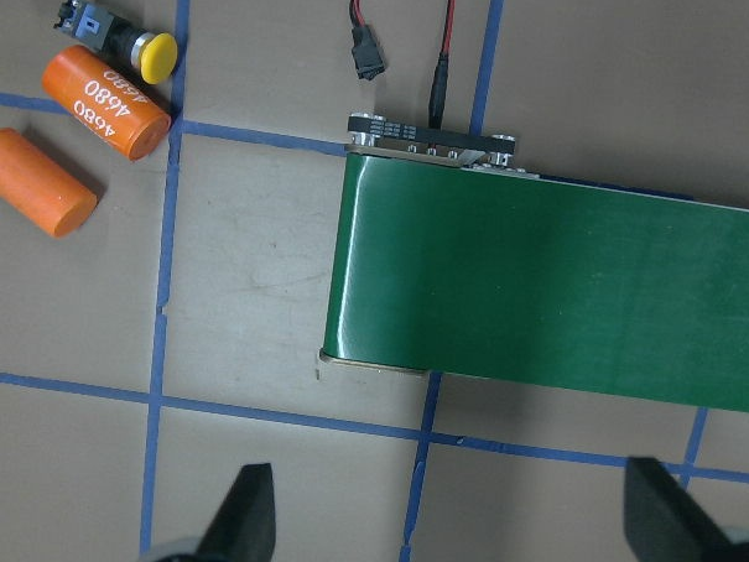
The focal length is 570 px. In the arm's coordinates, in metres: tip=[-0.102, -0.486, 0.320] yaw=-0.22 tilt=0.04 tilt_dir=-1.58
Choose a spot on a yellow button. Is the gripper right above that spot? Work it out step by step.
Yellow button: pixel (157, 55)
Where the gripper would land: (416, 292)
Error right in the picture ~ -0.186 m
Error up in the picture ~ 0.175 m
Picture right, in the arm's axes = (cos(yaw), sin(yaw)) = (cos(-0.22), sin(-0.22)) = (0.976, -0.218)
Picture up, in the arm's axes = (-sin(yaw), cos(yaw)) = (0.218, 0.976)
Move = error right * picture right + error up * picture up = -0.186 * (0.976, -0.218) + 0.175 * (0.218, 0.976) = (-0.143, 0.211) m
New position = tip + move = (-0.102, -0.486) + (-0.143, 0.211) = (-0.245, -0.275) m
Length of the move = sqrt((-0.143)**2 + 0.211**2) = 0.255 m
Lined up (within 0.02 m)? 0.255 >= 0.02, so no
